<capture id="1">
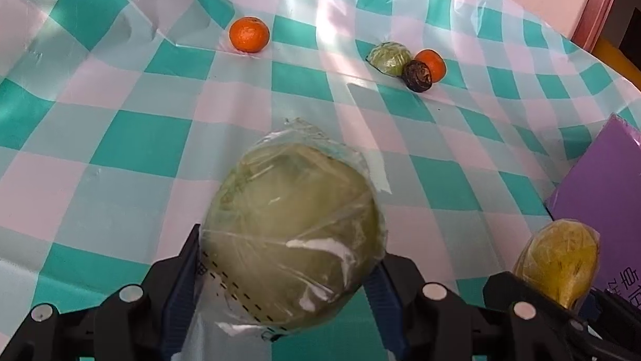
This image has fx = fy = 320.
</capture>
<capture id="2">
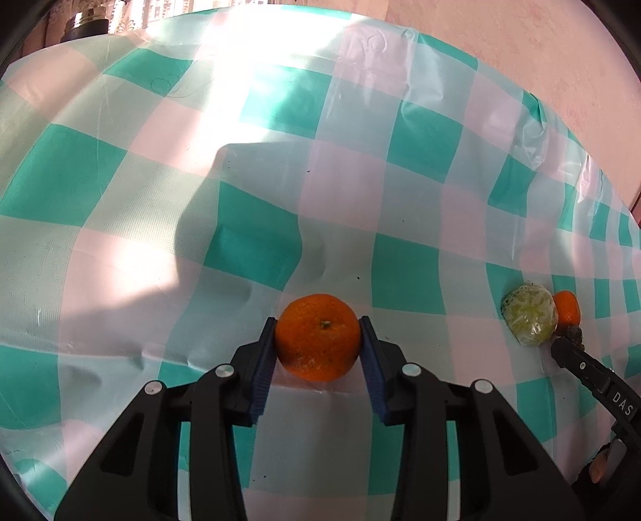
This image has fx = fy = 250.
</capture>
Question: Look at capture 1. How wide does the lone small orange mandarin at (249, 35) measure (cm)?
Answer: That'd be about 4.2 centimetres.

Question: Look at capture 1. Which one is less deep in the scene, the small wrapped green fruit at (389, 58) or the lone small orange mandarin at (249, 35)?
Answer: The lone small orange mandarin is closer to the camera.

